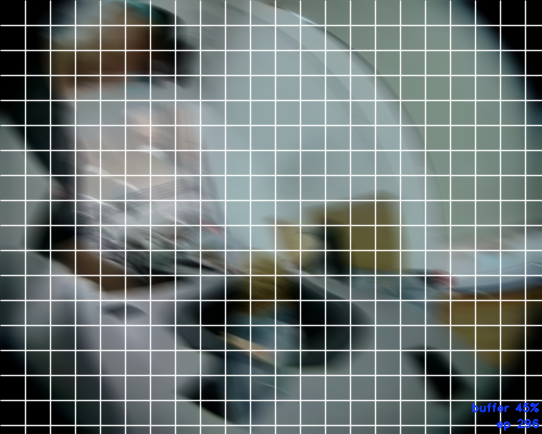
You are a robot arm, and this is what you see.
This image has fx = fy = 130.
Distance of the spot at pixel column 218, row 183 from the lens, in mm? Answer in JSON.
{"value_mm": 1687}
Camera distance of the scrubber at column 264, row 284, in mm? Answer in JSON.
{"value_mm": 89}
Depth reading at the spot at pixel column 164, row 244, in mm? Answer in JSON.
{"value_mm": 204}
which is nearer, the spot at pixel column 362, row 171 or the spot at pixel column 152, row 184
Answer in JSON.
{"value": "spot at pixel column 362, row 171"}
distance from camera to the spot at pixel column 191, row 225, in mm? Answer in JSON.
{"value_mm": 1503}
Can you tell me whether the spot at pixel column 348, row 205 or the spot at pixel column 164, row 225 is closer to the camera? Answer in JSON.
{"value": "spot at pixel column 348, row 205"}
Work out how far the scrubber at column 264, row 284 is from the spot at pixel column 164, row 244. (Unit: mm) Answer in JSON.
{"value_mm": 229}
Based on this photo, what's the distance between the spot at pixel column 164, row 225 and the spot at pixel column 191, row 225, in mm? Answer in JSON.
{"value_mm": 5749}
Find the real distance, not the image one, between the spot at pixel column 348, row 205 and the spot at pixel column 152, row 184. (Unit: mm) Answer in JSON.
{"value_mm": 7524}
